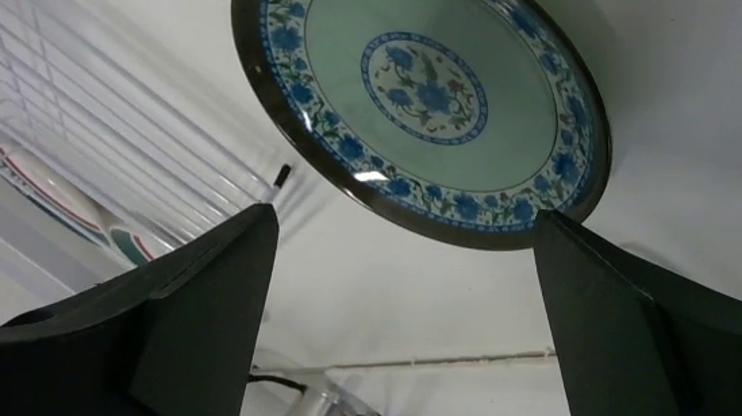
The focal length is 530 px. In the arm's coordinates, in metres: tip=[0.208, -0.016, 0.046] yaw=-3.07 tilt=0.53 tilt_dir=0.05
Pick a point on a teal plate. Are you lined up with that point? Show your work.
Teal plate: at (422, 81)
Where the gripper would land: (490, 91)
Offset right in the picture ≈ -0.027 m
Offset up in the picture ≈ -0.007 m
Picture right, in the arm's axes = (cos(yaw), sin(yaw)) = (cos(-3.07), sin(-3.07)) = (-0.997, -0.072)
Picture up, in the arm's axes = (-sin(yaw), cos(yaw)) = (0.072, -0.997)
Move = offset right × picture right + offset up × picture up = -0.027 × (-0.997, -0.072) + (-0.007) × (0.072, -0.997) = (0.026, 0.009) m
Target = tip + move = (0.208, -0.016) + (0.026, 0.009) = (0.234, -0.007) m
Distance to move = √(0.026² + 0.009²) = 0.028 m
Lined up (within 0.02 m)? 0.028 ≥ 0.02, so no
